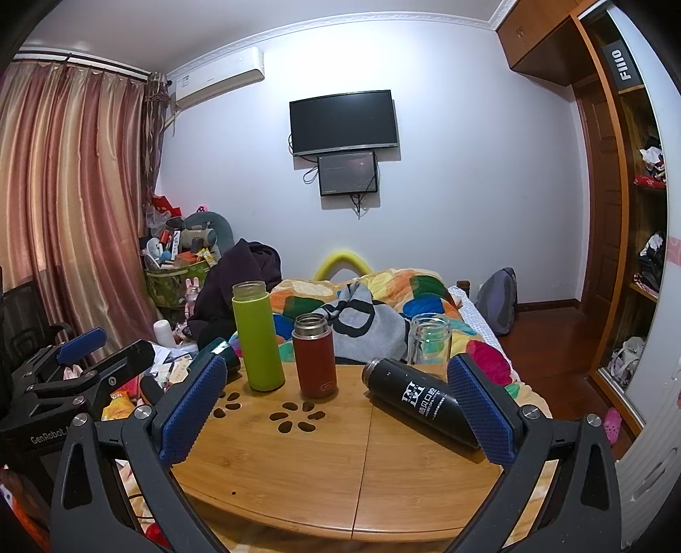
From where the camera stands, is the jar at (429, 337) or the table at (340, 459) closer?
The table
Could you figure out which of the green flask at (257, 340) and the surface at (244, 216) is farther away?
The surface at (244, 216)
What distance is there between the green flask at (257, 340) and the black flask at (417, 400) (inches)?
Approx. 10.1 inches
